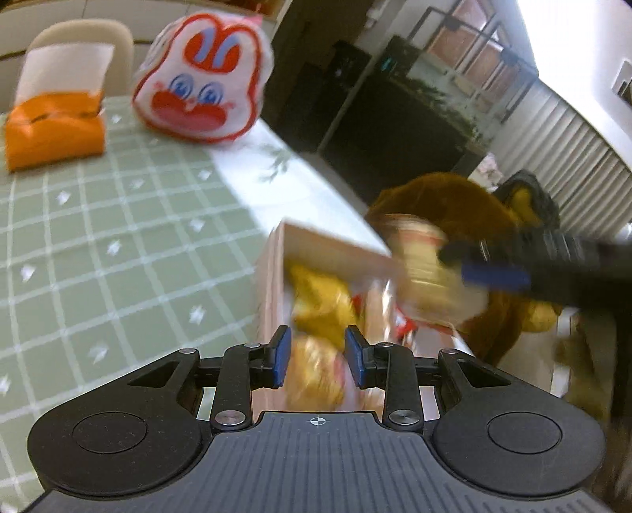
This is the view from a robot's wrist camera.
(1) The cardboard box — depth? (in cm) Leave out the unit. Not visible? Then just say 'NOT_FOUND'.
Solution: 23.6
(2) distance from camera to the point at (176, 252)? (in cm) Leave out the unit.
Solution: 27.4
(3) Point to the green checked tablecloth, then give the depth in cm. Not visible? Then just say 'NOT_FOUND'.
Solution: (98, 236), 23.7 centimeters
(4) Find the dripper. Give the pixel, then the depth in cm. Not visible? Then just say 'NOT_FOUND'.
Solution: NOT_FOUND
(5) Need depth of the large red-and-white rabbit-face bag from the camera. (in cm) Leave out the unit. Not visible? Then just say 'NOT_FOUND'.
Solution: 33.8
